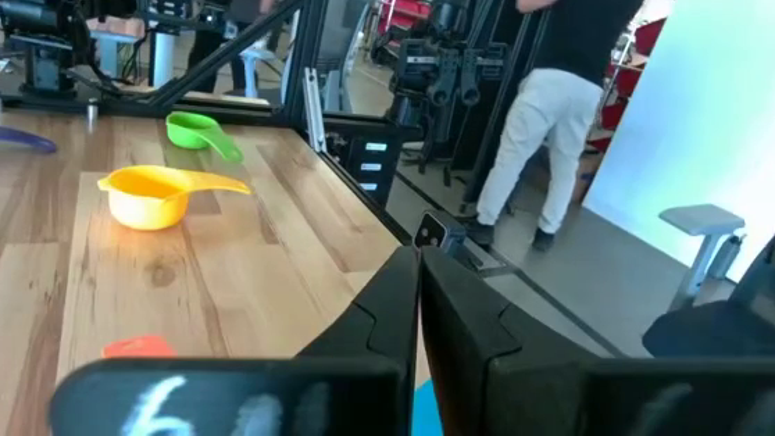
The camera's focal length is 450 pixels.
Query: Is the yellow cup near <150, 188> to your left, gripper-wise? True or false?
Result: true
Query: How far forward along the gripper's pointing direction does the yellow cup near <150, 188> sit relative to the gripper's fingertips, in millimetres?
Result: 320
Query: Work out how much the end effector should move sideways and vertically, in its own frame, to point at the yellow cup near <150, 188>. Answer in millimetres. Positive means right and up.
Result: (-240, -94)
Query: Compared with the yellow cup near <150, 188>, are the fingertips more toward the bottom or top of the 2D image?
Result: bottom
